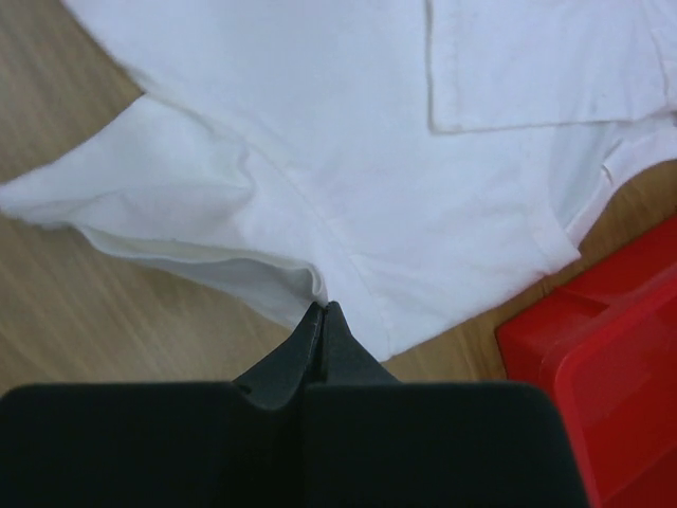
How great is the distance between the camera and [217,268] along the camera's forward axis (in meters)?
0.157

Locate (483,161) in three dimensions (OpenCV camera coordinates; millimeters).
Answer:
(100, -67, 291)

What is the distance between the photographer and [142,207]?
0.726 feet

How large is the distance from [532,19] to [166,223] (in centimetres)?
27.3

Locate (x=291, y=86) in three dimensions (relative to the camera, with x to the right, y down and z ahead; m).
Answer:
(-0.029, -0.098, 0.238)

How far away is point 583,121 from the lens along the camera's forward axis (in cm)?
31.3

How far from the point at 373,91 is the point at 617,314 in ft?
0.688

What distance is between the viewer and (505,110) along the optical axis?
0.288 metres

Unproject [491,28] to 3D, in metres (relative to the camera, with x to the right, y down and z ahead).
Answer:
(0.099, -0.150, 0.270)

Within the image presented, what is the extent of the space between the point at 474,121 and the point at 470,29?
57 millimetres

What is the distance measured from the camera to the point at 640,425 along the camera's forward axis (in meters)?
0.418

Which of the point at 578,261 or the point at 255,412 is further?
the point at 578,261

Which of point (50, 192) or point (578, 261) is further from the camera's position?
point (578, 261)

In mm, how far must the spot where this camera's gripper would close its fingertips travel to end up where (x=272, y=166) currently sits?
124

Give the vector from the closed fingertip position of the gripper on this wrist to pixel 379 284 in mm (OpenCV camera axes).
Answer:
(32, -1, 135)

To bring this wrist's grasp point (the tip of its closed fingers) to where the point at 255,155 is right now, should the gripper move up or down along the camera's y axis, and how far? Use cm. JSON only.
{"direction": "up", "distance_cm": 7.8}

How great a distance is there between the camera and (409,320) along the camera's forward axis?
0.977 feet

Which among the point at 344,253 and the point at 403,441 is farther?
the point at 344,253

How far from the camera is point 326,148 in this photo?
253 millimetres

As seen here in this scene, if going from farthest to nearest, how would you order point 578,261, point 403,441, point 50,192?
point 578,261 → point 50,192 → point 403,441

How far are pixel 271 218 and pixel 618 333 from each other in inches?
9.16

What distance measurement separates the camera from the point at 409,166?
27.4 centimetres

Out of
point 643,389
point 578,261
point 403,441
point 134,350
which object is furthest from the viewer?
point 643,389

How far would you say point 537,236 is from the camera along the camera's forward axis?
31.9 cm

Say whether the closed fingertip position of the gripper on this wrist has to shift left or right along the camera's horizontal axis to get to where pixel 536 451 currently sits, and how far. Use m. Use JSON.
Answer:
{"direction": "right", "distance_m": 0.020}

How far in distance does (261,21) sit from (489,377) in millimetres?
303

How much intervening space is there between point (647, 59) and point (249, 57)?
0.294 m
